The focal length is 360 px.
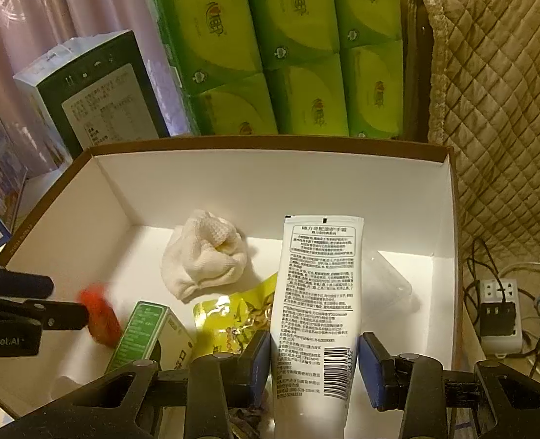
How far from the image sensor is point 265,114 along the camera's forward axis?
38.6cm

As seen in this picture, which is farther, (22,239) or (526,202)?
(526,202)

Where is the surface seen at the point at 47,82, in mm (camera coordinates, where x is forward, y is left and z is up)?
(323, 244, 151)

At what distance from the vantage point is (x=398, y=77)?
389 millimetres

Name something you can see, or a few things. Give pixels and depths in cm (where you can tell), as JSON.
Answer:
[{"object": "red packet", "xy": [99, 313]}, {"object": "upright white tube", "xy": [319, 286], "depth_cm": 12.8}, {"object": "power strip", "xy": [502, 344], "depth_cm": 49.9}]

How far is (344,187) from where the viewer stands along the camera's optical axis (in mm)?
280

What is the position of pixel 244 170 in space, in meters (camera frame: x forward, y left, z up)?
(0.308, 0.022, 0.042)

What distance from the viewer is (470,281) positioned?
2.017 feet

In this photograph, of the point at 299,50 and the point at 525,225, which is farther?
the point at 525,225

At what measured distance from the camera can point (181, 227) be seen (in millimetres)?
377

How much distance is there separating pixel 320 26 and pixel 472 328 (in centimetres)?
32.1

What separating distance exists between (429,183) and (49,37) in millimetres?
1491

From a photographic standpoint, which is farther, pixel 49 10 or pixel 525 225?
pixel 49 10

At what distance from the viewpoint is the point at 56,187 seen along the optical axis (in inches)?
12.60

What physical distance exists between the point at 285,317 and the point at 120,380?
0.06 meters

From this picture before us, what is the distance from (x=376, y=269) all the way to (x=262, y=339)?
0.608 ft

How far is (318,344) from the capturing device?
11.6 centimetres

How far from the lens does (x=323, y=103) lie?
1.305 ft
